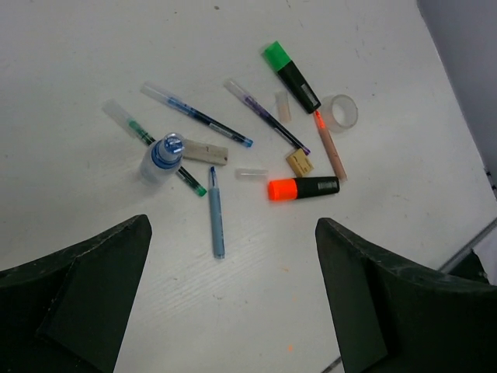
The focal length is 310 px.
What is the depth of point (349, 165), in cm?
44.1
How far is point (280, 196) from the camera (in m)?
0.376
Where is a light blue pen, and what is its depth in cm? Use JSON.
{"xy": [214, 197], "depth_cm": 35.2}
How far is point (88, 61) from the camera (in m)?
0.320
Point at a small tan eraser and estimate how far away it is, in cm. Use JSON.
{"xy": [297, 159], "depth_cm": 39.4}
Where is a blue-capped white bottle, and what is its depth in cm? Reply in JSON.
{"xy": [163, 158], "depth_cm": 23.1}
